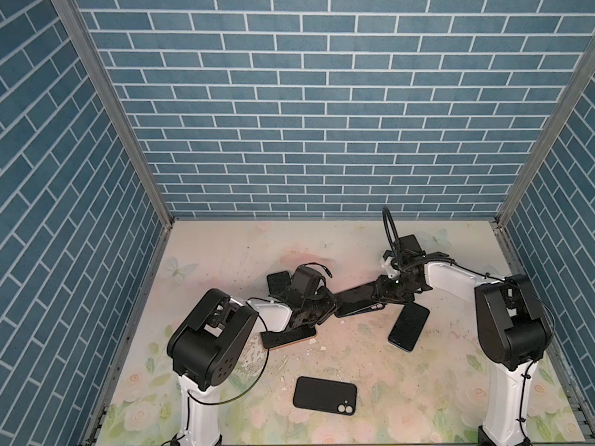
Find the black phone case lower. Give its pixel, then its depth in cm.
(312, 393), 85.4 cm
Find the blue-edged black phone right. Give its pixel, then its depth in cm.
(404, 335), 96.7 cm
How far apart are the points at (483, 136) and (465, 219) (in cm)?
33.4
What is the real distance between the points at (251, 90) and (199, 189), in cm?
40.2
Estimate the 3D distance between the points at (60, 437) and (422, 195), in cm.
116.9
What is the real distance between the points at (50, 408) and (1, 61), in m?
0.670
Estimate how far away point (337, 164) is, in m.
1.095
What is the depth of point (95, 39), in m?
0.827
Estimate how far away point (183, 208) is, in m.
1.239
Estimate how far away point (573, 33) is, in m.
0.824
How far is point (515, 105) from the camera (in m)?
0.956
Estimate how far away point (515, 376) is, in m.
0.576
